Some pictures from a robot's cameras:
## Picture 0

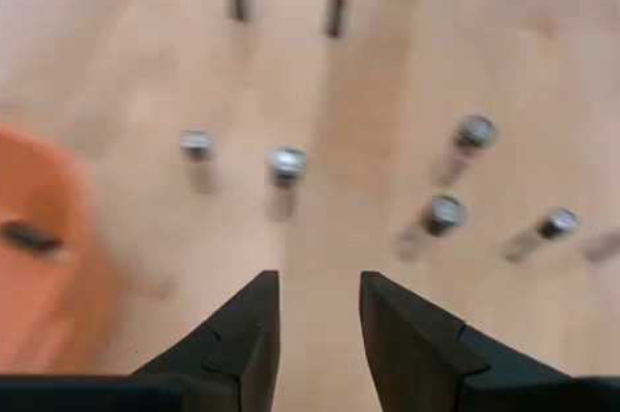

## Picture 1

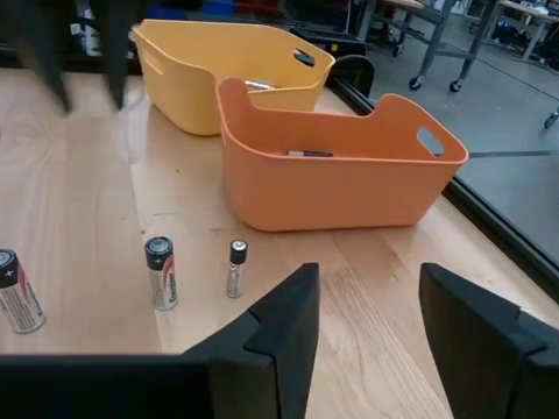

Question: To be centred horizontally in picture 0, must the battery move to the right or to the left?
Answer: left

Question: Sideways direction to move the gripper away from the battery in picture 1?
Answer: right

